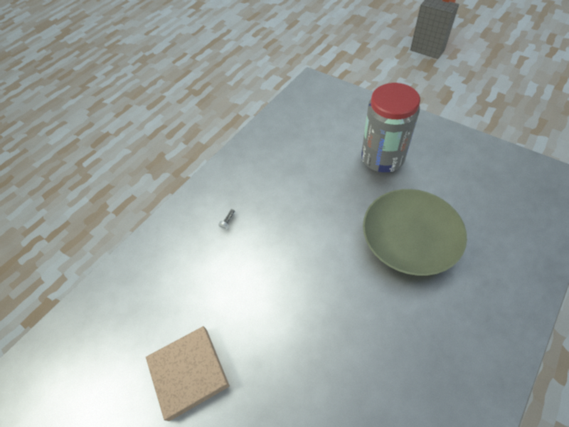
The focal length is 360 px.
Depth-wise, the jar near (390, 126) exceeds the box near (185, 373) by 89 millimeters.
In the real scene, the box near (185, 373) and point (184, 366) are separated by 9 millimeters, point to point.
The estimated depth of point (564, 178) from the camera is 652 millimeters.
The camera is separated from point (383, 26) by 2184 millimeters.
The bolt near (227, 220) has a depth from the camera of 643 millimeters.
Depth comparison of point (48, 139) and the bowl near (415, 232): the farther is point (48, 139).
